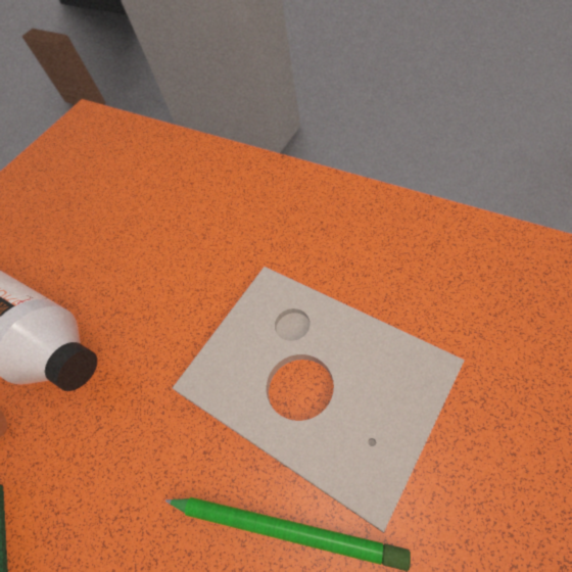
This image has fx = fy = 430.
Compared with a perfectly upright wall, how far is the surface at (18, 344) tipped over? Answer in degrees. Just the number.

54

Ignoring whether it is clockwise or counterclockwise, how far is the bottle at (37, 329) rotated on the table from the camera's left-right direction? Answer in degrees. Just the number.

31

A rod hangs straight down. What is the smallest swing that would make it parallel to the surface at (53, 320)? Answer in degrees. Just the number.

33

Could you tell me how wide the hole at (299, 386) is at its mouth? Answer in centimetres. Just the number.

4.4

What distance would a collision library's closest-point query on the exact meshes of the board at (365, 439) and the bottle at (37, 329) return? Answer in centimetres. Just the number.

5.6

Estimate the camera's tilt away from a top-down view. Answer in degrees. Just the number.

33

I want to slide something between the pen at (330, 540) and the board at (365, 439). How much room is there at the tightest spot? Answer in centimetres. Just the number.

0.5

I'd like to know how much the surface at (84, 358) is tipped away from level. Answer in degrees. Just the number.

90

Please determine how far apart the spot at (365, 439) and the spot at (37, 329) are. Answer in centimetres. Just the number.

22.1

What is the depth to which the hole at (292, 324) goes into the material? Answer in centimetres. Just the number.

0.7

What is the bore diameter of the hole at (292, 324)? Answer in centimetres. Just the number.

2.5

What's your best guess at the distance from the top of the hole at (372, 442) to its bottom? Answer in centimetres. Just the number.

0.4

